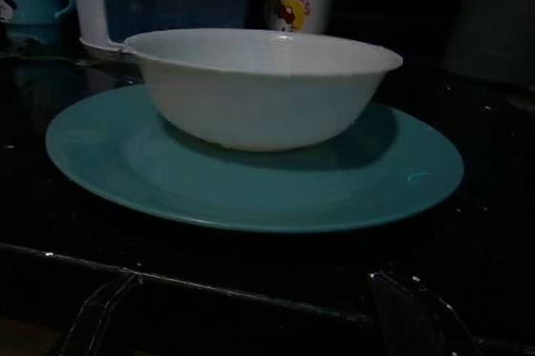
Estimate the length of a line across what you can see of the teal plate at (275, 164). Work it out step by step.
Physical size ≈ 18.5 cm
Endpoints: (47, 147), (461, 178)
Size in the image = √((461 - 47)² + (178 - 147)²) = 415 px
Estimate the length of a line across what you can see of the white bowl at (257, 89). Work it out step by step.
Physical size ≈ 11.8 cm
Endpoints: (147, 86), (372, 94)
Size in the image = √((372 - 147)² + (94 - 86)²) = 225 px
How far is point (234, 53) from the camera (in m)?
0.292
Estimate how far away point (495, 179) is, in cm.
21.8
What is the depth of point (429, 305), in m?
0.083
